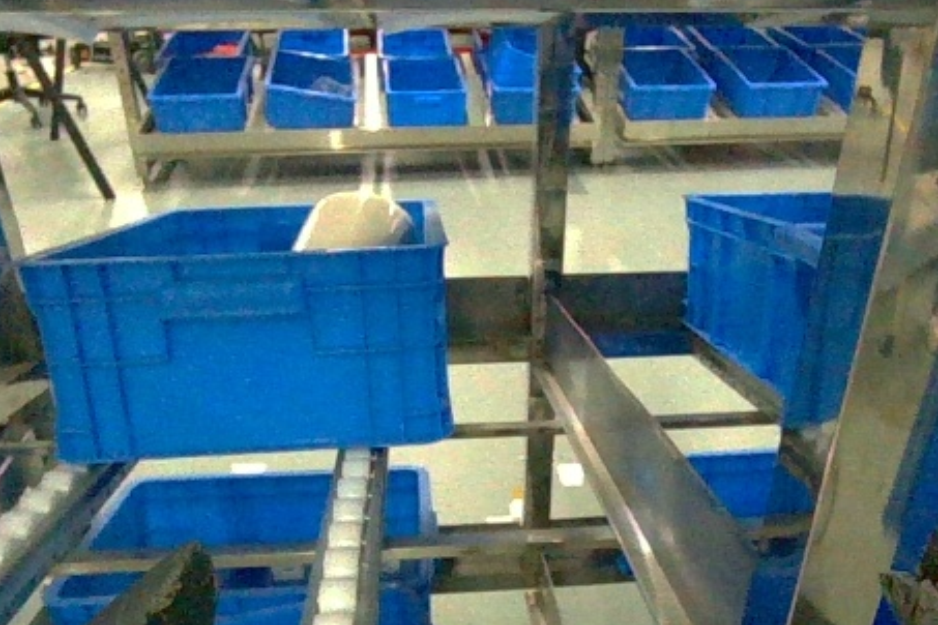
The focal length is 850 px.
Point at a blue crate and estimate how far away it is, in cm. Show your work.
Position in the image: (239, 334)
Edges: (42, 342), (445, 318)
Span in pixels = √((445 - 42)² + (342 - 318)²) = 404 px
Physical span ≈ 30.2 cm
Distance from the camera = focal length × physical span / span in pixels = 850 × 30.2 / 404 = 63.5 cm
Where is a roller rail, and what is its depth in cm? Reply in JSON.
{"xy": [342, 574], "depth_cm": 52.6}
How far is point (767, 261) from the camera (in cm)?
82.9
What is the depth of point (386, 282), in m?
0.63
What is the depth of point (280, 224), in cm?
99.4
